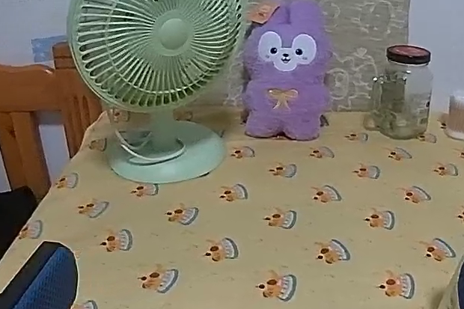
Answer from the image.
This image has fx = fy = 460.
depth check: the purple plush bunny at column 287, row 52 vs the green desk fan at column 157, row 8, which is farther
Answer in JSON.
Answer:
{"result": "purple plush bunny"}
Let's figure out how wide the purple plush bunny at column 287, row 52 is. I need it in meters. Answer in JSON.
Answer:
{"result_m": 0.125}
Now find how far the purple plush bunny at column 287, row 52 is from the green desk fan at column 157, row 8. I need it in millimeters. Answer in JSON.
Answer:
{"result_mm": 272}
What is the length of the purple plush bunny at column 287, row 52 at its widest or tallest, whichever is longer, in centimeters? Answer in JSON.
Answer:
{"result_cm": 21.9}
